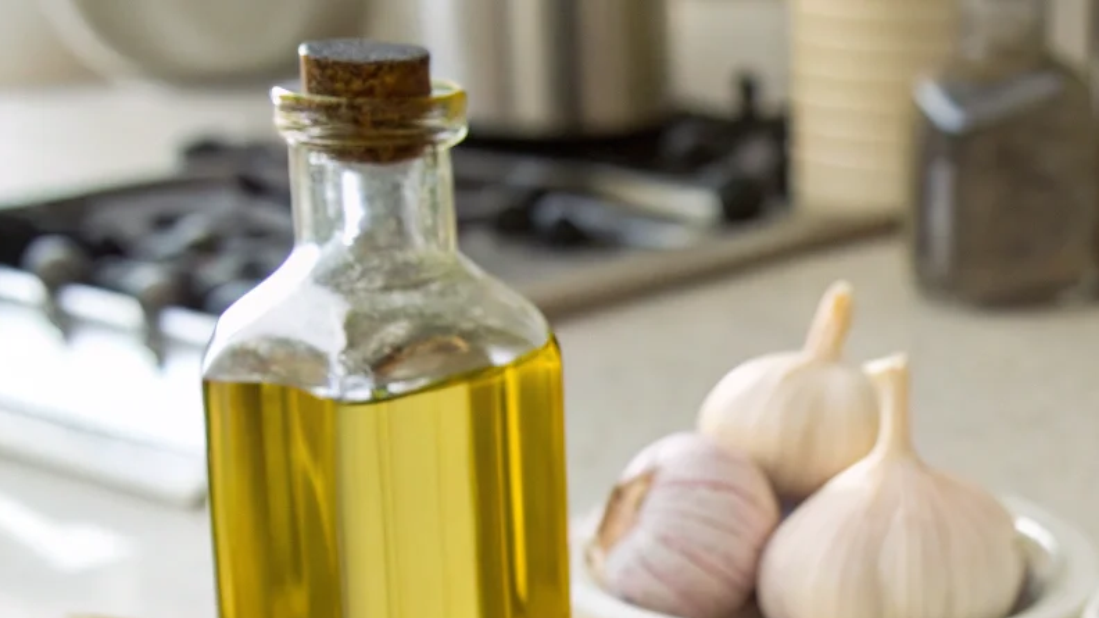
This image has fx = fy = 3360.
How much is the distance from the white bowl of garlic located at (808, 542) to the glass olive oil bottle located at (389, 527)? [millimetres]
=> Close to 110mm.
